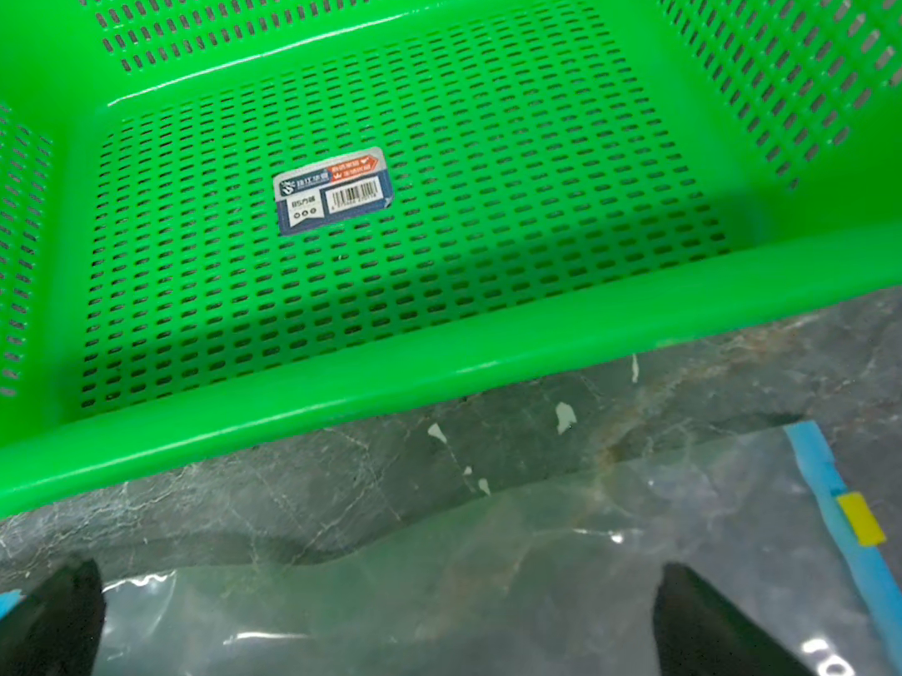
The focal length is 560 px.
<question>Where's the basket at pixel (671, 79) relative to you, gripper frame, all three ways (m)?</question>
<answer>Should be 0.130 meters to the right, 0.047 meters up and 0.204 meters forward.</answer>
